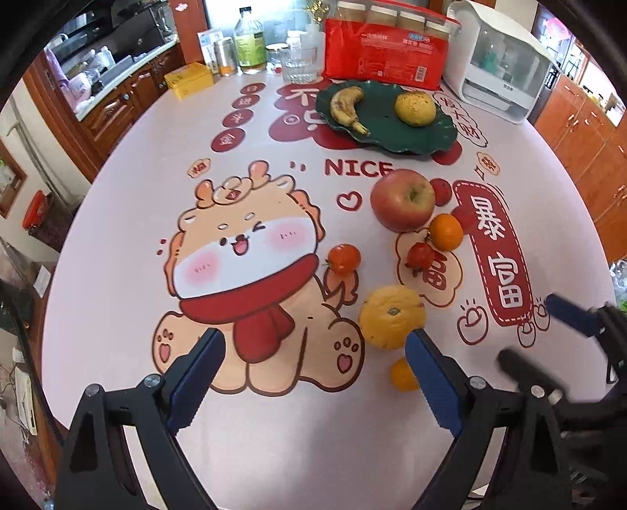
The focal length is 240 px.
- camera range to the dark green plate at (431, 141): 29.3 cm
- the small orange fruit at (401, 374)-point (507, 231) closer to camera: The small orange fruit at (401, 374)
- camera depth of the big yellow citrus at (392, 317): 15.7 cm
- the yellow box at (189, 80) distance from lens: 37.4 cm
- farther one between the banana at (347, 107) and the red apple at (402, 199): The banana
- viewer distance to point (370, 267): 22.4 cm
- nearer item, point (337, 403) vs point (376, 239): Point (337, 403)
